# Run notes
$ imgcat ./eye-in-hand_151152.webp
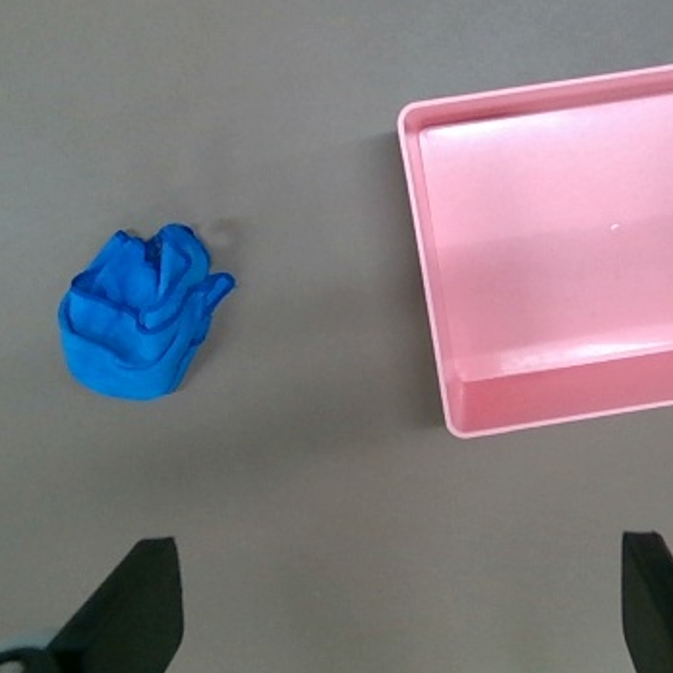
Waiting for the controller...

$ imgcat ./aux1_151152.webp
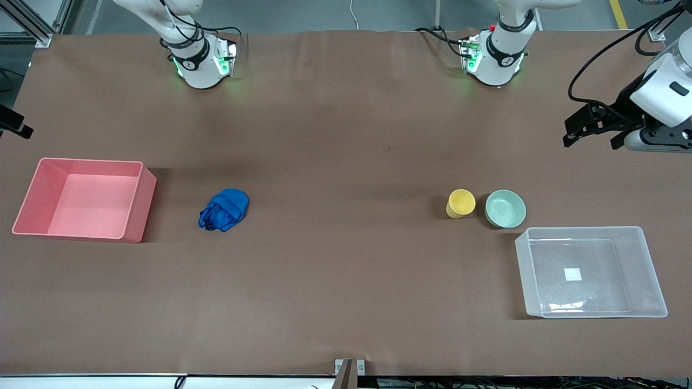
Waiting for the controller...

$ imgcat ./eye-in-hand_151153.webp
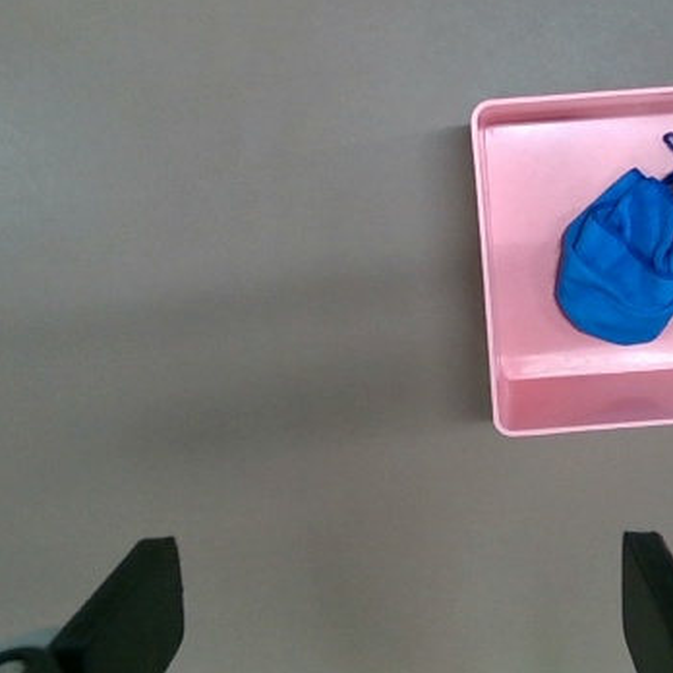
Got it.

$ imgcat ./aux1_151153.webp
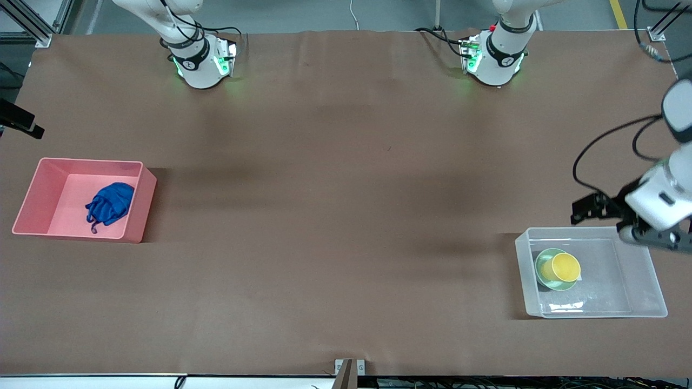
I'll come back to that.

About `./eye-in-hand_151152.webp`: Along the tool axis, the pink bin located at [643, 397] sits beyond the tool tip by 0.388 m.
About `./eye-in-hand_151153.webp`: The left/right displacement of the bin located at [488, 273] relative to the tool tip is 0.042 m to the right.
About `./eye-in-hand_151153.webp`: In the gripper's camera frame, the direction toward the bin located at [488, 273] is up.
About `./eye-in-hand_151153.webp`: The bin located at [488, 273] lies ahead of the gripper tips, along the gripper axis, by 0.388 m.
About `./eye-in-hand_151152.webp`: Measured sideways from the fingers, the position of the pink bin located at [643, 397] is 0.158 m to the right.
